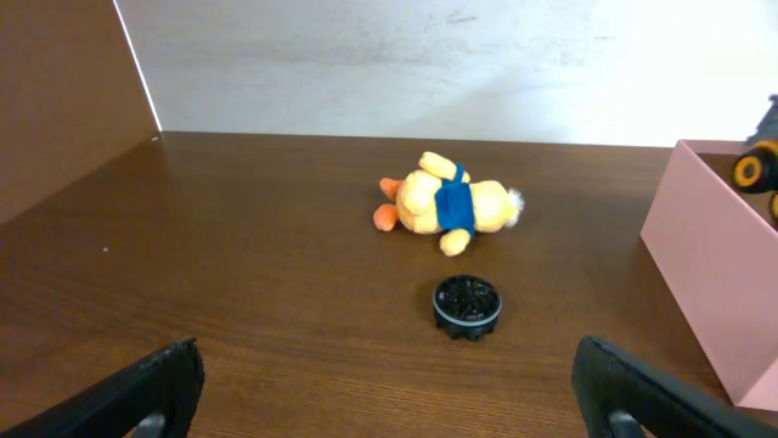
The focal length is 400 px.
From the blue shirt near (x=450, y=207), the jaws are off to the left as seen in the photo.
Seen from the camera, the offset of the blue shirt near (x=450, y=207) from the small black ribbed disc near (x=469, y=304) is 4mm left, 76mm up and 72mm forward.
